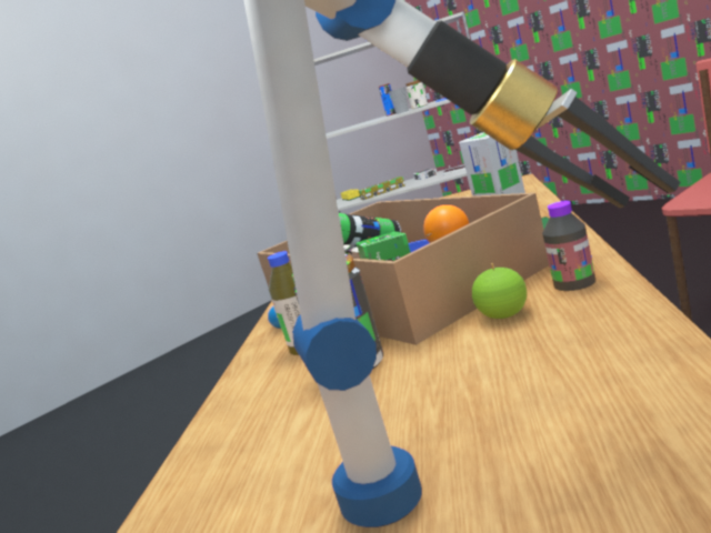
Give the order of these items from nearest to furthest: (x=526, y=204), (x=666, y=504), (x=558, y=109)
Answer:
(x=666, y=504) → (x=558, y=109) → (x=526, y=204)

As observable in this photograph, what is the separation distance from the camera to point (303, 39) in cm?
44.8

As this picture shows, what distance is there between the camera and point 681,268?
207.1 cm

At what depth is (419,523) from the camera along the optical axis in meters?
0.513

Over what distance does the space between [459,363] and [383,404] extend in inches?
4.43

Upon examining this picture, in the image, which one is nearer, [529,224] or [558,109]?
[558,109]

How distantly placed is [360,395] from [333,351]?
0.165 feet

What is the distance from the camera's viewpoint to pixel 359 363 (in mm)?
490

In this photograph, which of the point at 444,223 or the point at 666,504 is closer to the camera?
the point at 666,504

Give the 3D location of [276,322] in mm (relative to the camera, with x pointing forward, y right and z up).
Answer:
(1059, -135, -95)

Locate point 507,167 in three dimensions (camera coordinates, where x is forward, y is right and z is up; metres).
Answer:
(1.140, 0.274, 0.180)

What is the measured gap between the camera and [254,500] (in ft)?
1.992

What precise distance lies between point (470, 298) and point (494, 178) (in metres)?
0.305

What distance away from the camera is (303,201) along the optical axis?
46.6 cm

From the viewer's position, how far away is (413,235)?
1248 millimetres

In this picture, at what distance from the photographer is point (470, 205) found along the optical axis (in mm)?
1094

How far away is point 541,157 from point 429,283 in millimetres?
303

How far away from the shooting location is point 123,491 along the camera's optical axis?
218.8cm

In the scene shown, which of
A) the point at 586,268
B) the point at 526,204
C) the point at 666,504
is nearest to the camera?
the point at 666,504

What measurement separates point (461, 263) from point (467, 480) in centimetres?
40.0

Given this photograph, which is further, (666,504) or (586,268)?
(586,268)

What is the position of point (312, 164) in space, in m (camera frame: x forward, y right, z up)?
(0.461, -0.032, 0.075)

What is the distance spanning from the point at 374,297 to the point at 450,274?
111 millimetres
